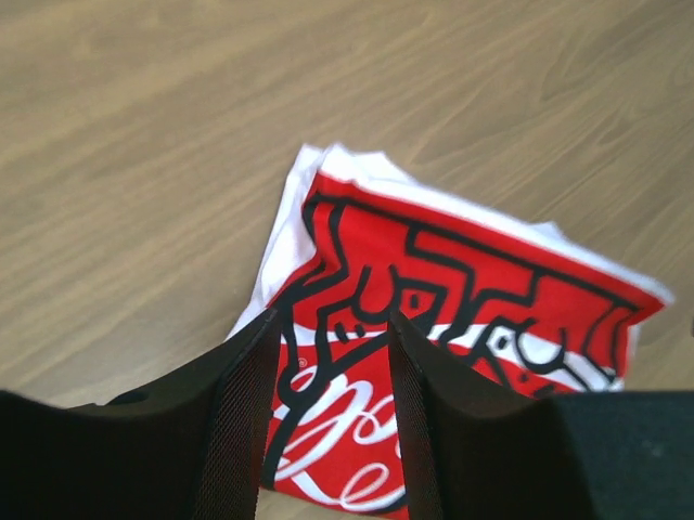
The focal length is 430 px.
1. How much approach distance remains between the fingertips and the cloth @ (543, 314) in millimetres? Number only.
69
